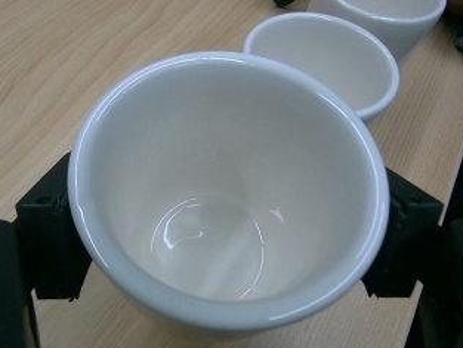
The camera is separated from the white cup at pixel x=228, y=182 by 0.12m.
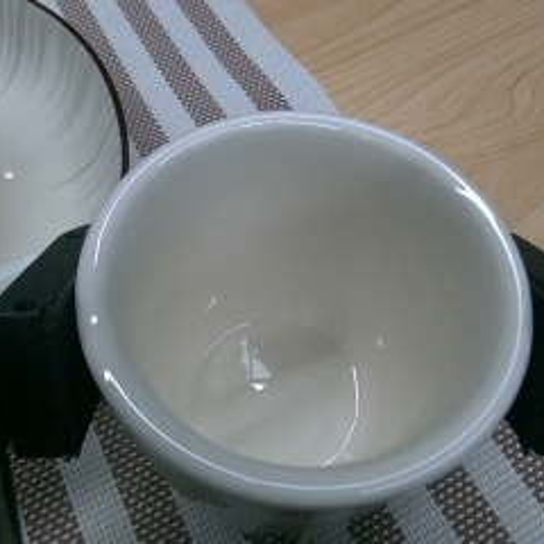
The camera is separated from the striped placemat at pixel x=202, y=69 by 0.19m.
